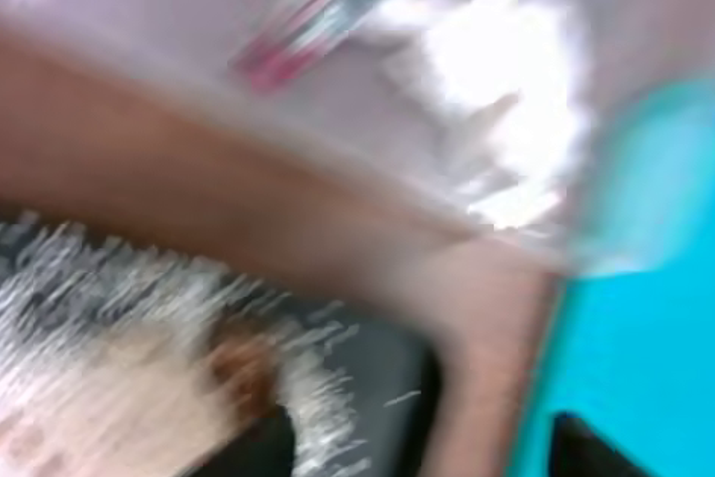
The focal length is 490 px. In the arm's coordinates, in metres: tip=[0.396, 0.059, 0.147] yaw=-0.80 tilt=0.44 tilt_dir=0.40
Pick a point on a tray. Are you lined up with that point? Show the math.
Tray: pixel (376, 406)
Going straight down, the gripper lands at: (369, 309)
Error right in the picture ≈ 0.004 m
Error up in the picture ≈ -0.049 m
Picture right, in the arm's axes = (cos(yaw), sin(yaw)) = (cos(-0.80), sin(-0.80)) = (0.697, -0.717)
Picture up, in the arm's axes = (-sin(yaw), cos(yaw)) = (0.717, 0.697)
Move = error right × picture right + error up × picture up = 0.004 × (0.697, -0.717) + (-0.049) × (0.717, 0.697) = (-0.032, -0.037) m
Target = tip + move = (0.396, 0.059) + (-0.032, -0.037) = (0.364, 0.022) m
Distance to move = √((-0.032)² + (-0.037)²) = 0.049 m
Lined up (within 0.02 m)? 0.049 ≥ 0.02, so no
